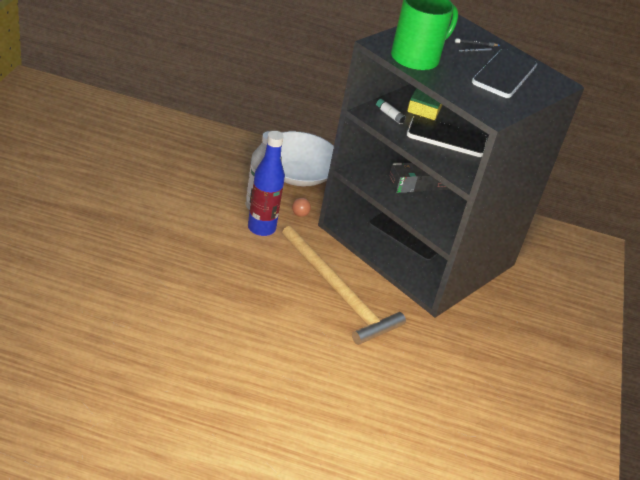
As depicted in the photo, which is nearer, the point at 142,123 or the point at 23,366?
the point at 23,366

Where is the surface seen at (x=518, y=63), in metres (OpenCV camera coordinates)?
(0.362, -0.322, 1.710)

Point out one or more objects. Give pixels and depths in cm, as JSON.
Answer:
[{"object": "battery", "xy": [390, 111], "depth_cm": 177.5}]

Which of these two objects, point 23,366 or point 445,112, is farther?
point 445,112

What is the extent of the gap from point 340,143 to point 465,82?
0.30 m

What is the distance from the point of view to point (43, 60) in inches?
140.74

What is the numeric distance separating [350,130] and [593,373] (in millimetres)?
656

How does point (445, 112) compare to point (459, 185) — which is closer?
point (459, 185)

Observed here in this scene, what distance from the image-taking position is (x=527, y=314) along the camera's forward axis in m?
1.87

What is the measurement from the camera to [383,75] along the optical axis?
5.913 ft

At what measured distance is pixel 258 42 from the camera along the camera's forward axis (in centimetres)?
393.1

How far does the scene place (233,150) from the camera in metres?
2.13

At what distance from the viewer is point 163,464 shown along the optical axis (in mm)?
1477

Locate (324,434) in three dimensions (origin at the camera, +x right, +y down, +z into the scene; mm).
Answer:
(8, 326, 1570)

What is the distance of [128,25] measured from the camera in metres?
3.87

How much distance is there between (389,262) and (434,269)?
0.09 meters

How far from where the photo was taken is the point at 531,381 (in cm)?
173.5

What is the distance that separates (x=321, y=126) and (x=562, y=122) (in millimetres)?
1879
